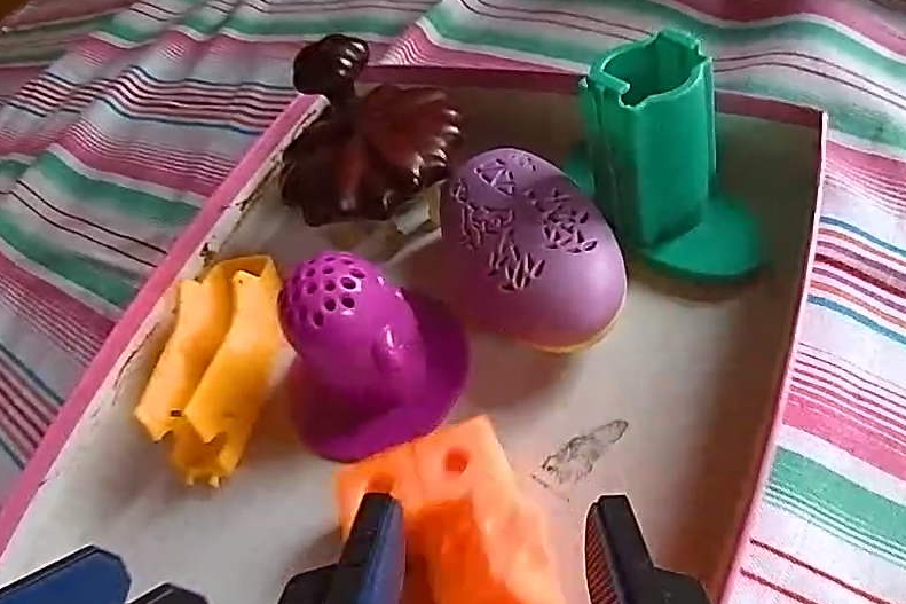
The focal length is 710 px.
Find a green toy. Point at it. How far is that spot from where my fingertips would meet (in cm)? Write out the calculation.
Where the fingertips would meet: at (497, 521), depth ≈ 12.9 cm
Green toy: at (645, 159), depth ≈ 17.7 cm
Forward = object depth - fingertip depth = 17.7 - 12.9 = 4.8 cm
Right of the fingertips ≈ 3.9 cm
Down from the fingertips ≈ -8.0 cm
Total distance = √(forward² + right² + down²) = √(4.8² + 3.9² + (-8.0)²) = 10.1 cm
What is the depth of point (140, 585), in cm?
18.1
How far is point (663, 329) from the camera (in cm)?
19.0
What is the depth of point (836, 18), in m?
0.249
